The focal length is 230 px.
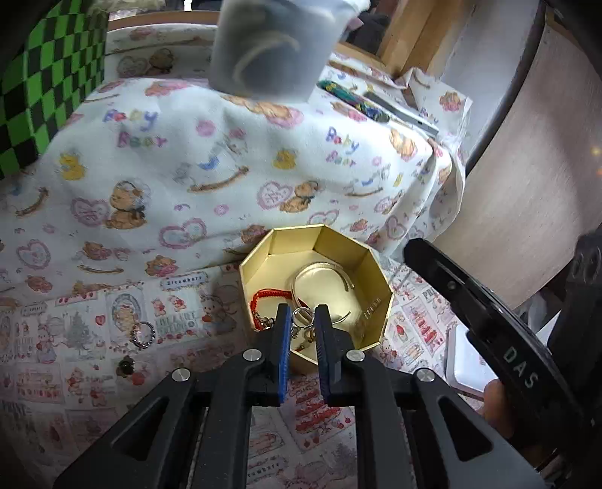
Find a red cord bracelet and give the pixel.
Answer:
(263, 295)

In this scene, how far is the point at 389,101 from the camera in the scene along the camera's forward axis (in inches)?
8.11

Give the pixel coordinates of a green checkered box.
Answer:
[41,87]

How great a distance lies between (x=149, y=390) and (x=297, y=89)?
233mm

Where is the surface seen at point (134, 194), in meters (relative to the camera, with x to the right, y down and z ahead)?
(-0.097, -0.034, 0.108)

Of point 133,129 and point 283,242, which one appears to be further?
point 283,242

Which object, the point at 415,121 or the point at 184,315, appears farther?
the point at 415,121

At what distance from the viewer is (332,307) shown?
0.207m

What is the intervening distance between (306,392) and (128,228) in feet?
0.578

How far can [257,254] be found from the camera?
0.628 feet

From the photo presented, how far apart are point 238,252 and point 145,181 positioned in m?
0.113

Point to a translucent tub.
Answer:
(271, 45)

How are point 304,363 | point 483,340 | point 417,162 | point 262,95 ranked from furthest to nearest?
point 417,162 → point 304,363 → point 262,95 → point 483,340

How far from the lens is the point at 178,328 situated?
0.157 metres

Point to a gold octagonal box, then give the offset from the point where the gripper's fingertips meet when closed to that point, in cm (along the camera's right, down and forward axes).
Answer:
[376, 312], offset (7.0, 2.1, 6.6)

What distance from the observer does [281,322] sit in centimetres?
10.6

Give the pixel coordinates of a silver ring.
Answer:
(302, 315)

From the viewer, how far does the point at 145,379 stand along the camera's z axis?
123 mm

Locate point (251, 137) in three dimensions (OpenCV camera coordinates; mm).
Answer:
(-28, -66, 119)

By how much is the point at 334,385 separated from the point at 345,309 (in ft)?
0.479

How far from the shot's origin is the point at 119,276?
0.150 m

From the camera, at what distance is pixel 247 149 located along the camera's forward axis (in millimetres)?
126

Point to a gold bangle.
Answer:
[324, 269]
